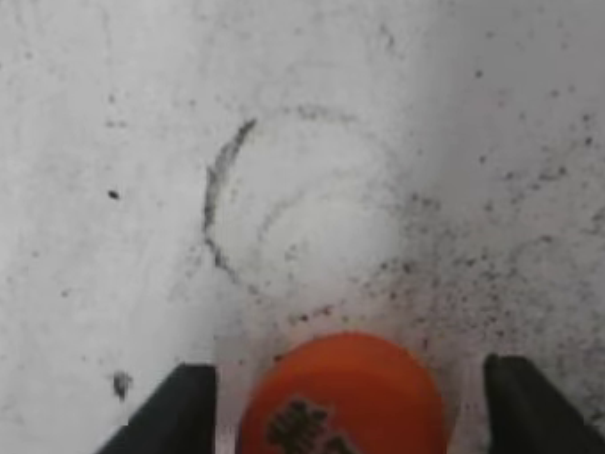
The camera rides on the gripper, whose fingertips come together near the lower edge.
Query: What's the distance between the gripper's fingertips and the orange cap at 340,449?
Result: roughly 0.6 centimeters
